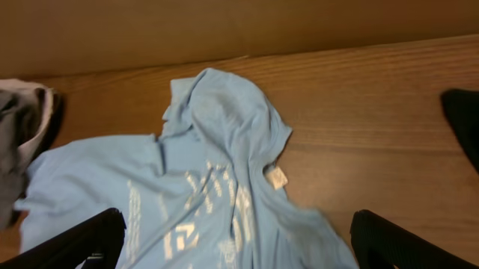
claw tip to the white tag distance: 11 inches.
the light blue T-shirt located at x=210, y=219 z-depth: 15 inches.
left or right from the jaws to the light blue T-shirt: Left.
